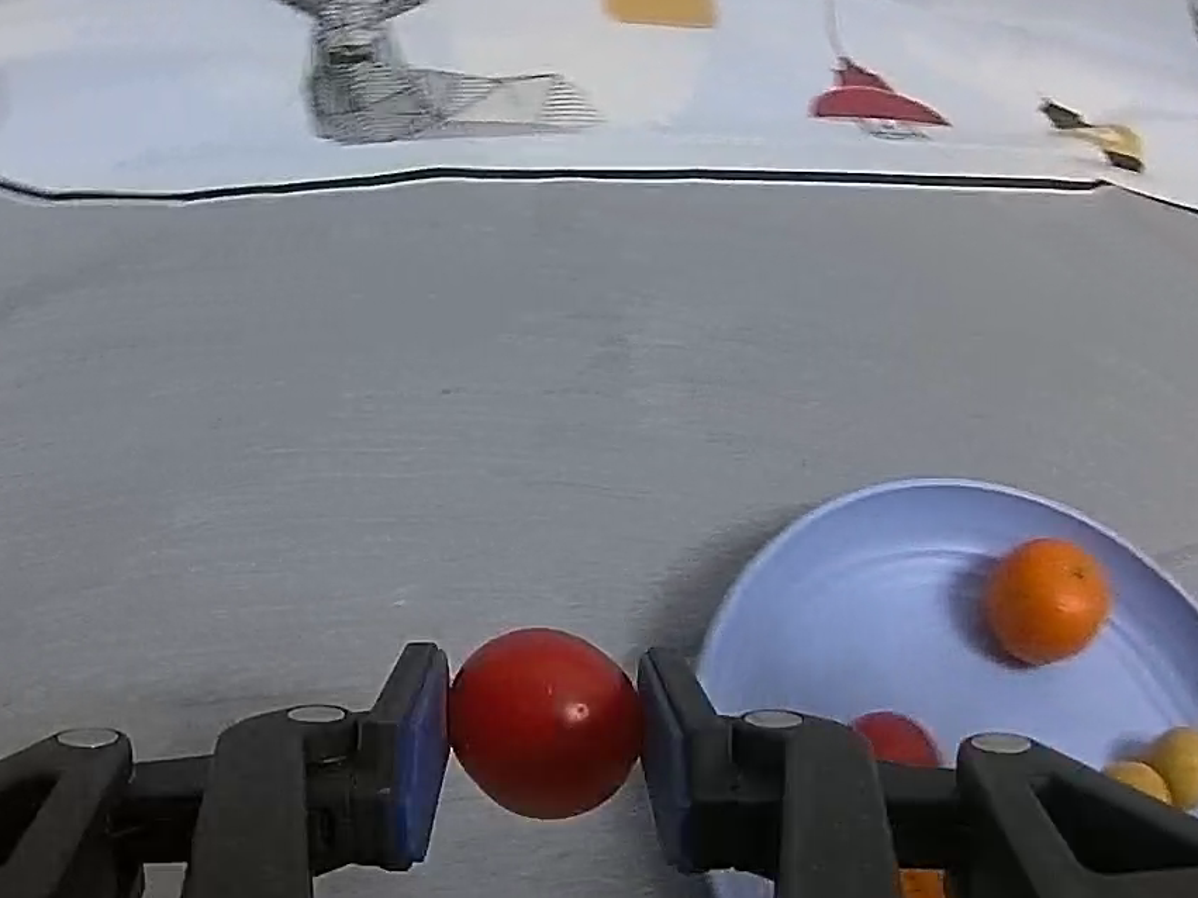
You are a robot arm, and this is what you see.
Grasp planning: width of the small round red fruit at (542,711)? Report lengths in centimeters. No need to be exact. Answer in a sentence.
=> I'd say 3 cm.
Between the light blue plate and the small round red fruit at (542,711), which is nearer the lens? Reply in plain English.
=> The small round red fruit, by the look of it.
